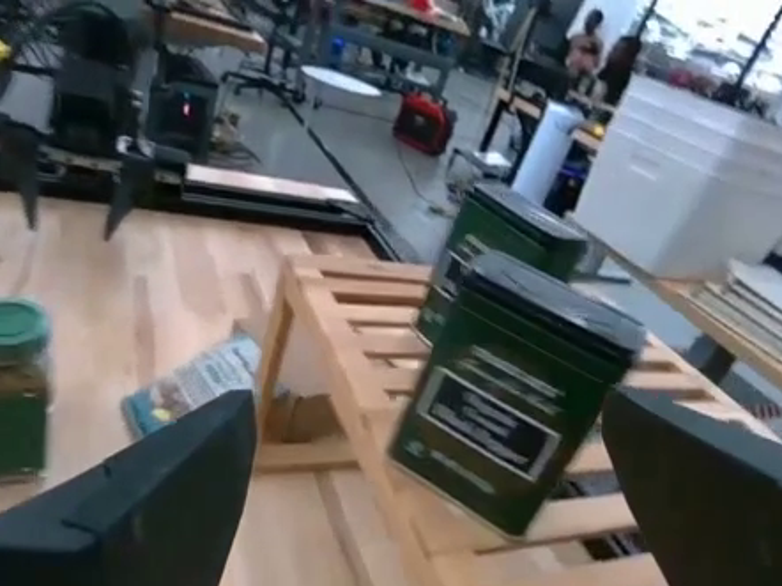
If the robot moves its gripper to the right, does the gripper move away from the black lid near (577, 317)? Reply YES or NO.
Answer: NO
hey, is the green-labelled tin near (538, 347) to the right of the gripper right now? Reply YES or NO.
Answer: YES
